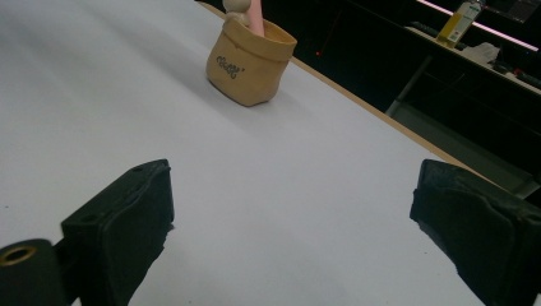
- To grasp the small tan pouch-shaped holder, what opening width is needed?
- 0.08 metres
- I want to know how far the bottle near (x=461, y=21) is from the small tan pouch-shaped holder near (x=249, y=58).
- 1.19 metres
